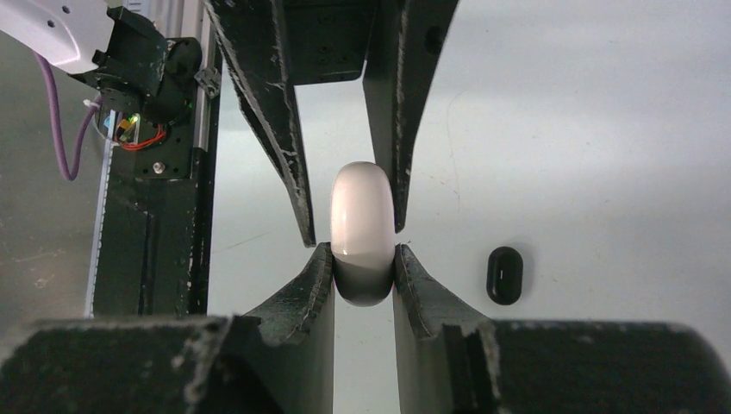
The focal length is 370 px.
the charging case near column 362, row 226 depth (from camera) (m) = 0.12
